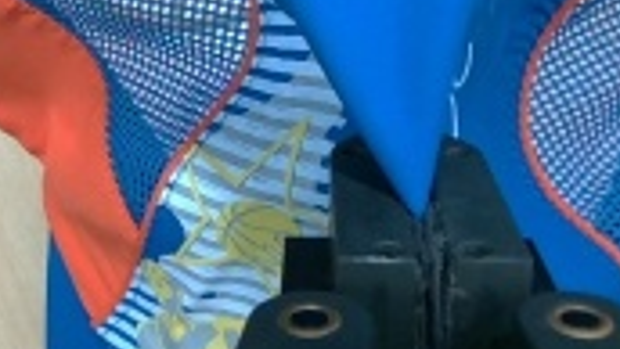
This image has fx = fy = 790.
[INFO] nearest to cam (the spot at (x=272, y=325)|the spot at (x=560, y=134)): the spot at (x=272, y=325)
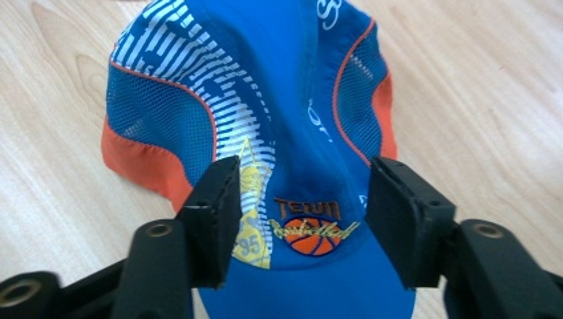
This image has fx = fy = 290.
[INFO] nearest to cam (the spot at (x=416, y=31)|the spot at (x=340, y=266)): the spot at (x=340, y=266)
